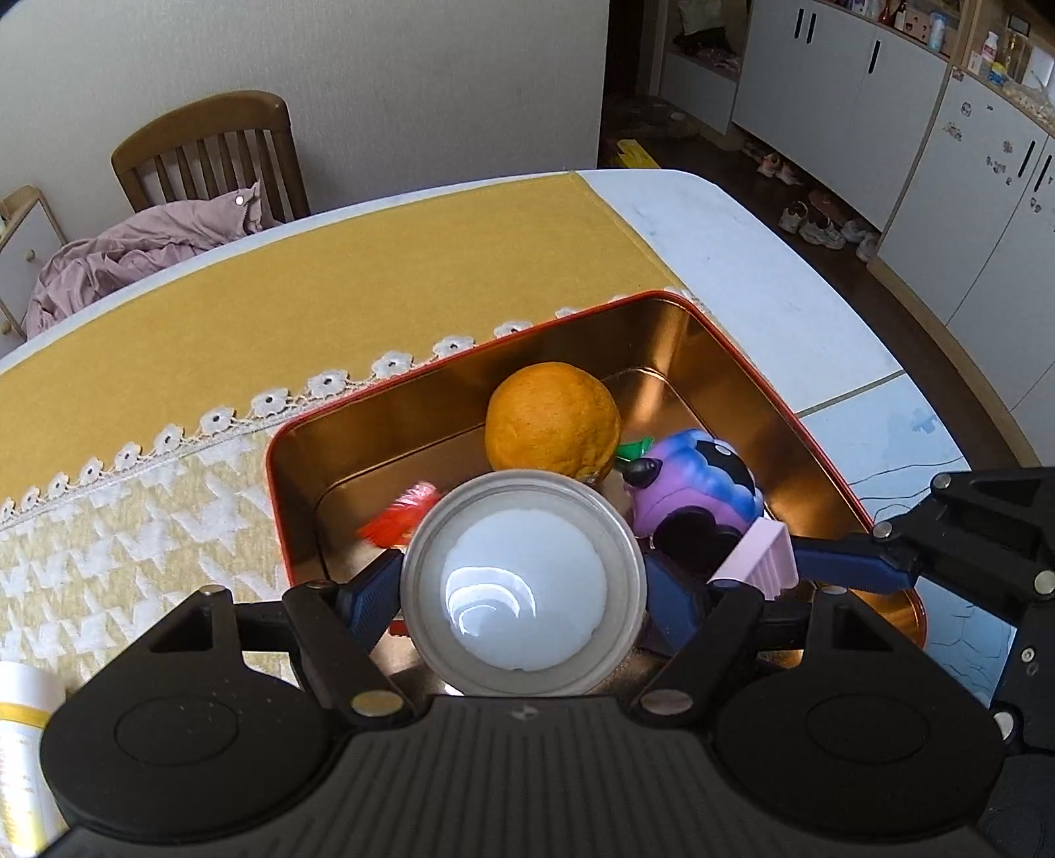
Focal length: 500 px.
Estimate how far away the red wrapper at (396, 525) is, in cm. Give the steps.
Actual size ≈ 3.7 cm
Edge pixels: (372, 545), (439, 491)
Size in pixels = sqrt((439 - 372)^2 + (545 - 491)^2) = 86 px
Depth = focal length * actual size / size in pixels = 500 * 3.7 / 86 = 21.5 cm
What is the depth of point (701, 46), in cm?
187.4
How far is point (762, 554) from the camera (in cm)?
13.6
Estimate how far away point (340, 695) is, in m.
0.061
